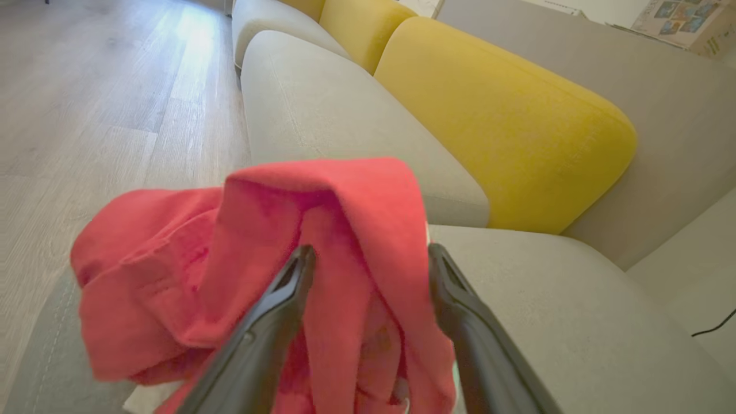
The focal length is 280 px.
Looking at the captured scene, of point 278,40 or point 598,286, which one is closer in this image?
point 598,286

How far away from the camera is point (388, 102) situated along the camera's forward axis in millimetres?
1006

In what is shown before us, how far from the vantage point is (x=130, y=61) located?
125.0 centimetres

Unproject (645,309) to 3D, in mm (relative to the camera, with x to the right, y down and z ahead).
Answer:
(586, 216, 581)

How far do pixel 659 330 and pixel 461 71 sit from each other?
2.841ft

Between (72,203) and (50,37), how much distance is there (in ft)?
3.598

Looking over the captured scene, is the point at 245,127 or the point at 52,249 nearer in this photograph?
the point at 52,249

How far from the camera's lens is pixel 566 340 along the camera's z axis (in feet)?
1.238

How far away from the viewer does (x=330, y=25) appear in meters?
2.051

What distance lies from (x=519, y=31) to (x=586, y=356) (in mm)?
1270

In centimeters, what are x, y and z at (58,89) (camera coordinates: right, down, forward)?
(-102.7, -39.3, 90.6)

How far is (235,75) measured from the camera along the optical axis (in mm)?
1606

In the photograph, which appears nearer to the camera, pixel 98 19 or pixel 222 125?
pixel 222 125

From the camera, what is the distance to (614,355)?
40.1cm

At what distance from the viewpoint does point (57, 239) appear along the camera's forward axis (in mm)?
561

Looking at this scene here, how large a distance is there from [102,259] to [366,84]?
107.7 centimetres

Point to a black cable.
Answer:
(726, 319)

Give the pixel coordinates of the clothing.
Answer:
[259,241]

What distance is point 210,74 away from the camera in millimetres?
1470

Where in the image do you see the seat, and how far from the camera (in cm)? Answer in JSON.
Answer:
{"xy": [546, 287], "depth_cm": 46.7}
